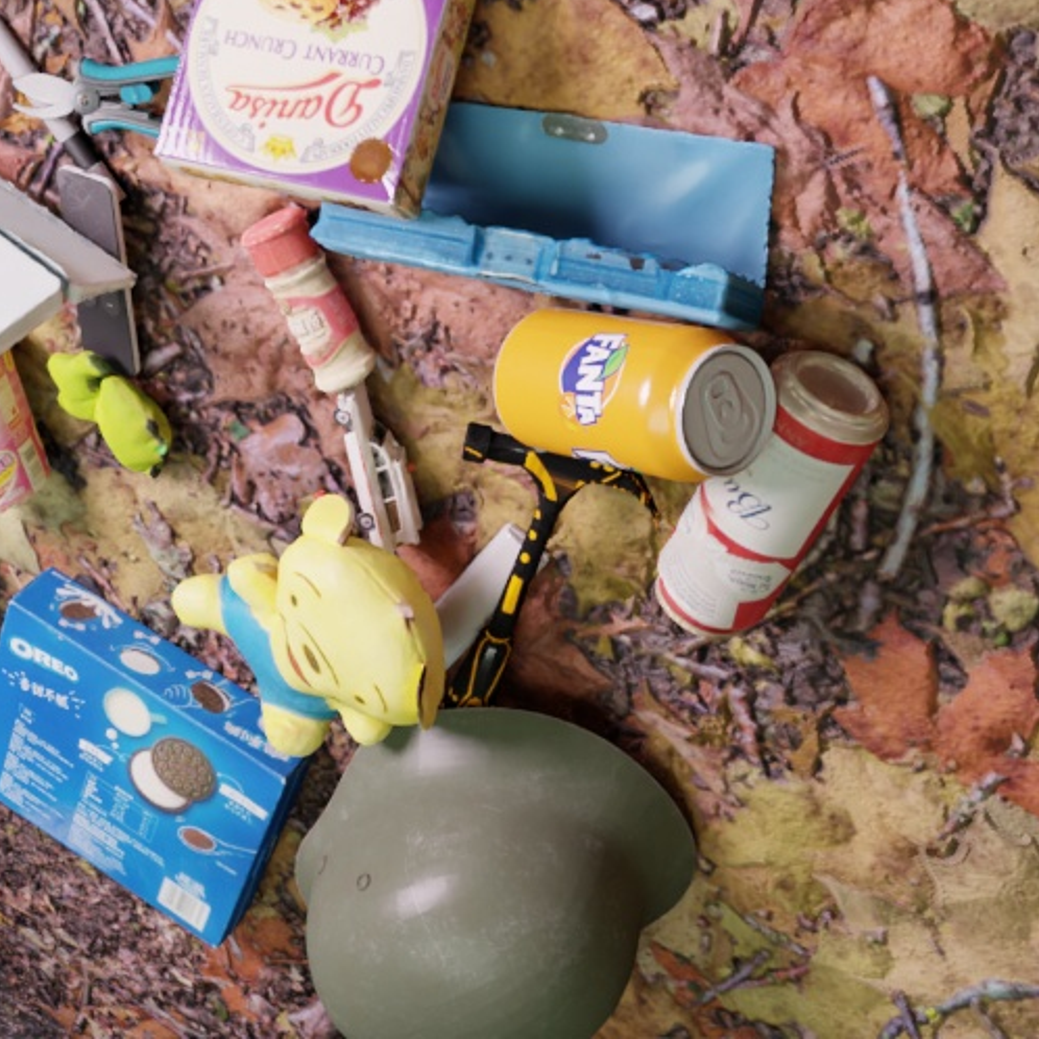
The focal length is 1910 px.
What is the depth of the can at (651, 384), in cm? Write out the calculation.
Edges: (493, 372), (775, 418)
Actual span ~ 15.0 cm
Span in the image = sqrt((775 - 493)**2 + (418 - 372)**2) = 286 px
Distance from the camera = focal length * actual span / span in the image = 1910 * 15.0 / 286 = 100.2 cm
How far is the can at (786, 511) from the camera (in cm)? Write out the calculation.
Edges: (852, 362), (689, 630)
Actual span ~ 16.8 cm
Span in the image = sqrt((852 - 689)**2 + (630 - 362)**2) = 314 px
Distance from the camera = focal length * actual span / span in the image = 1910 * 16.8 / 314 = 102.2 cm
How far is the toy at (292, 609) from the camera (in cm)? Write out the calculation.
Edges: (242, 555), (380, 743)
Actual span ~ 14.3 cm
Span in the image = sqrt((380 - 242)**2 + (743 - 555)**2) = 233 px
Distance from the camera = focal length * actual span / span in the image = 1910 * 14.3 / 233 = 117.2 cm
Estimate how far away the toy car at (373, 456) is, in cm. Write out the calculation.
Edges: (357, 383), (396, 548)
Actual span ~ 10.3 cm
Span in the image = sqrt((396 - 357)**2 + (548 - 383)**2) = 170 px
Distance from the camera = focal length * actual span / span in the image = 1910 * 10.3 / 170 = 115.7 cm
